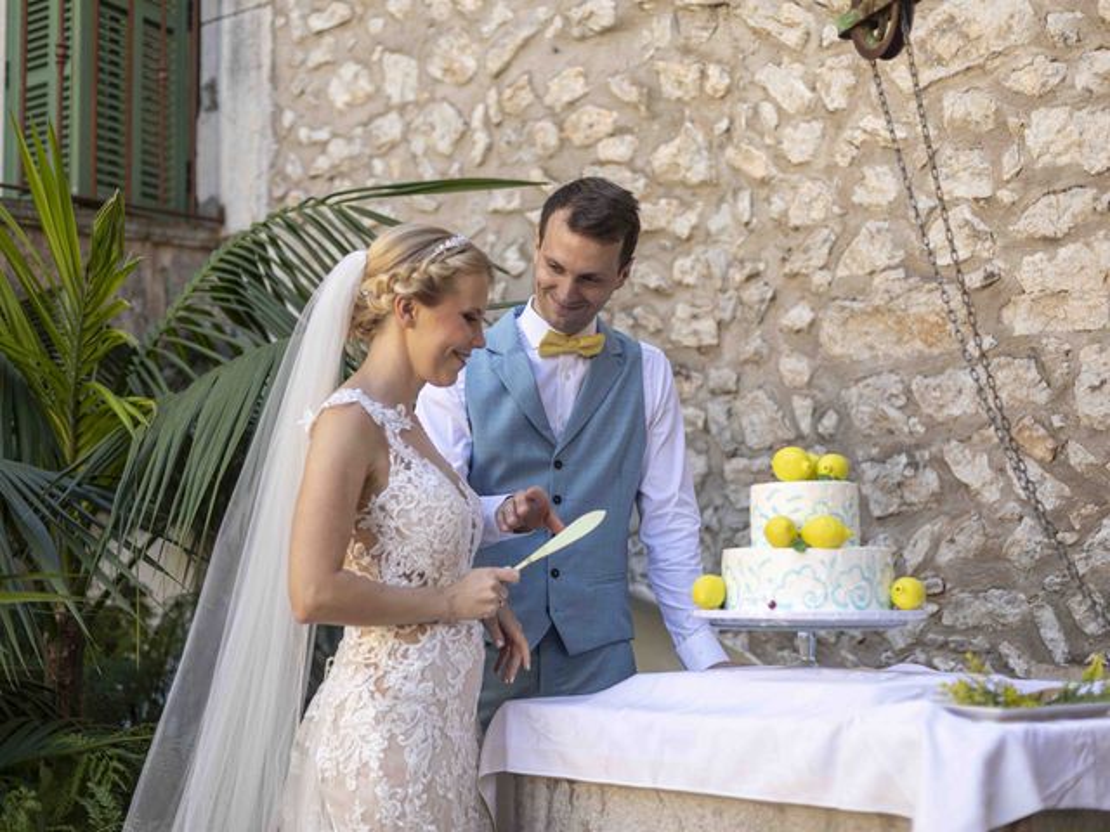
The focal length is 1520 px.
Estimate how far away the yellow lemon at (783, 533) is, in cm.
261.5
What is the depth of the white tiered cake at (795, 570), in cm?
262.7
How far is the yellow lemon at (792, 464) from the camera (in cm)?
271.9
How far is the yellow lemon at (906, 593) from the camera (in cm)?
259.6
